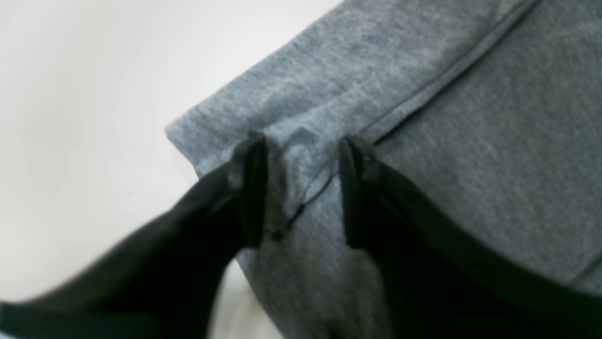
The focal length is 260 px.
How far does the surface at (70,55) lie from the point of view of this shot? In mm, please. Roughly is fine.
=> 170 mm.
Looking at this photo, what's the depth of the surface at (118,104)? In mm, please. Roughly is fine.
=> 161 mm.
Of the surface at (169,174) and the surface at (486,174), is the latter farther from the camera?
=> No.
What's the depth of the surface at (137,124) in this frame? In mm, please. Roughly is fine.
=> 157 mm.
how far the surface at (118,104) from the surface at (169,174)
In mm, please. Roughly is fine.
=> 57 mm.
